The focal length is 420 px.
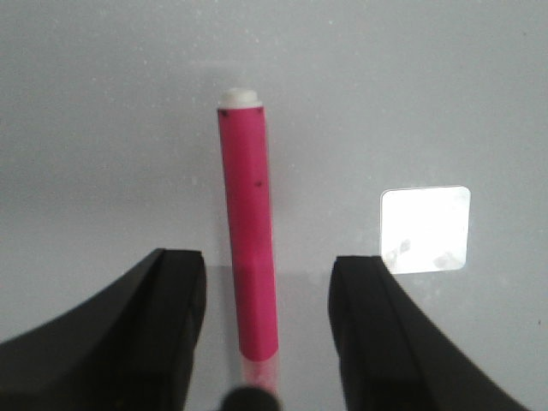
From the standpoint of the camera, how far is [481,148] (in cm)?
15.9

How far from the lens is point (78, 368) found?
6.3 cm

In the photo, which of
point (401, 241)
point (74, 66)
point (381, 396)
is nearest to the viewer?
point (381, 396)

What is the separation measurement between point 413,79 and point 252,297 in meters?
0.10

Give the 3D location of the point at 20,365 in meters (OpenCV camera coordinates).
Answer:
(-0.038, 0.027, 0.063)

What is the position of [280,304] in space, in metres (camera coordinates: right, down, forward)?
(0.002, 0.047, 0.169)

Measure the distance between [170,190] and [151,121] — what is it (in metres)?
0.03

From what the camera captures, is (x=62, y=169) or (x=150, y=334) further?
(x=62, y=169)

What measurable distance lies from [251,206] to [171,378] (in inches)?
2.92

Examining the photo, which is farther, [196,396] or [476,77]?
[196,396]

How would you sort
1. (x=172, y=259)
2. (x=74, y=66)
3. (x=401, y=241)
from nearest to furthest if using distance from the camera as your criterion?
(x=172, y=259) → (x=74, y=66) → (x=401, y=241)

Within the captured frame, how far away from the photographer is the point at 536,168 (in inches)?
6.36

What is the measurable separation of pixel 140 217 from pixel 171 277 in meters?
0.06

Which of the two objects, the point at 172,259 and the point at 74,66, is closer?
the point at 172,259

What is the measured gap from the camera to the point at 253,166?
0.14 m

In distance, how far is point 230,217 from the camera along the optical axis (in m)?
0.15

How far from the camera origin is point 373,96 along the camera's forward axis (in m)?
0.15

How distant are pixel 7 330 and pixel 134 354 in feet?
0.40

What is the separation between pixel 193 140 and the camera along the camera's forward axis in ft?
0.50

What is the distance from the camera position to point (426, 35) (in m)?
0.15

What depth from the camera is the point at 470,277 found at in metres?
0.17

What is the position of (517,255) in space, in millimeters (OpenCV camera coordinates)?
(97, 28, 170)

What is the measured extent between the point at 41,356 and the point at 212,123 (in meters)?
0.10
